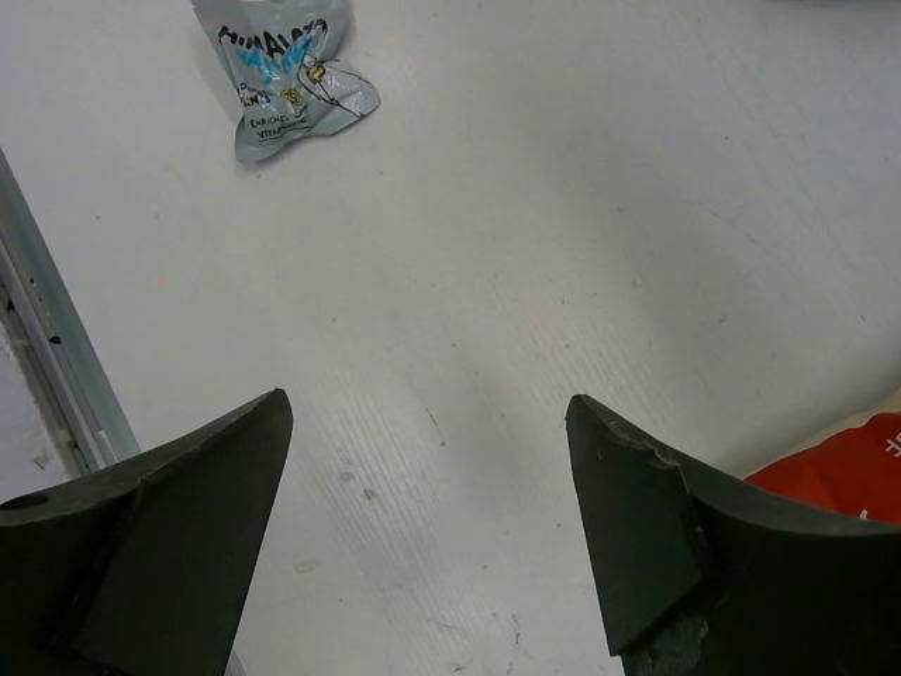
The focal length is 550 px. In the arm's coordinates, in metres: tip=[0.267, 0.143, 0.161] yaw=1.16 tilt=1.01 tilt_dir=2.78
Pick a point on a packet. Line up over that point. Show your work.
Packet: pixel (276, 45)
Going straight down, the gripper lands at: (462, 411)
Error right in the picture ≈ -0.106 m
Error up in the picture ≈ 0.207 m
Picture right, in the arm's axes = (cos(yaw), sin(yaw)) = (cos(1.16), sin(1.16)) = (0.399, 0.917)
Picture up, in the arm's axes = (-sin(yaw), cos(yaw)) = (-0.917, 0.399)
Move = error right × picture right + error up × picture up = -0.106 × (0.399, 0.917) + 0.207 × (-0.917, 0.399) = (-0.232, -0.015) m
Goal = tip + move = (0.267, 0.143) + (-0.232, -0.015) = (0.035, 0.128) m
Distance to move = √((-0.232)² + (-0.015)²) = 0.232 m
Lined up before moving (within 0.02 m)? 0.232 ≥ 0.02, so no
